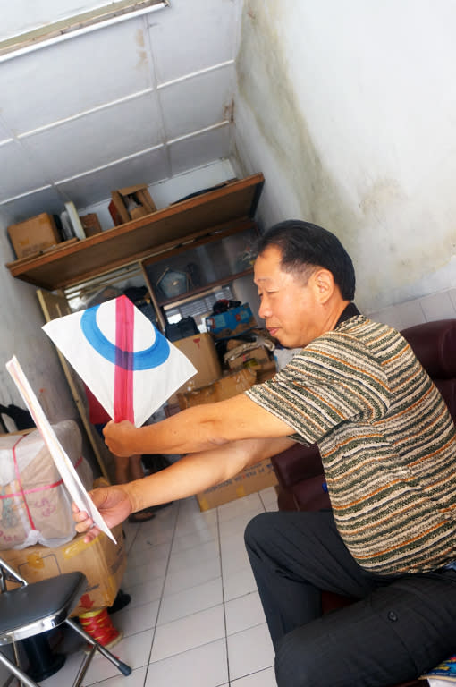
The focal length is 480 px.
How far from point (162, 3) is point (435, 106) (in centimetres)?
177

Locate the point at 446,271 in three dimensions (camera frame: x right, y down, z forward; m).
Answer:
(0.77, -0.26, 1.70)

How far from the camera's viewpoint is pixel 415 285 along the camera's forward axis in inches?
77.7

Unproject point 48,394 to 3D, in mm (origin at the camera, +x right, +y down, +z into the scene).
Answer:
(-1468, 421, 3932)

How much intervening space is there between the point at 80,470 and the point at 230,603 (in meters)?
0.95

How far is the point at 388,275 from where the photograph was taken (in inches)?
87.6

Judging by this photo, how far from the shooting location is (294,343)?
3.61 ft

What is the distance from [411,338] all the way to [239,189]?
2613 millimetres

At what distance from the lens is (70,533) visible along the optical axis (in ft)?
6.89

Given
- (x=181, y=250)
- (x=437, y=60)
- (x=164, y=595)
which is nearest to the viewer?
(x=437, y=60)

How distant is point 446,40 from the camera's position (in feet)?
4.29

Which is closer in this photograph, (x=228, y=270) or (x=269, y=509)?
(x=269, y=509)

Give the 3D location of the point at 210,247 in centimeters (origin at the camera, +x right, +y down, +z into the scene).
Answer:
(-18, -98, 488)

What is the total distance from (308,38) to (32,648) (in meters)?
3.08

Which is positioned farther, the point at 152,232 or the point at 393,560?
the point at 152,232

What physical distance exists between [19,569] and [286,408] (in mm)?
1850

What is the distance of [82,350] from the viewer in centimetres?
110

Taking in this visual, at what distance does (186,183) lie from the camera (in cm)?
496

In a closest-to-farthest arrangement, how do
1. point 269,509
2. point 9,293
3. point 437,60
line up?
point 437,60 → point 269,509 → point 9,293

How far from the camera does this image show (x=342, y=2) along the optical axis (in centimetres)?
181

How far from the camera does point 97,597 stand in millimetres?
2143

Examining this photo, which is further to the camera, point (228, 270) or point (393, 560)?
point (228, 270)

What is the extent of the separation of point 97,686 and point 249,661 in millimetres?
679
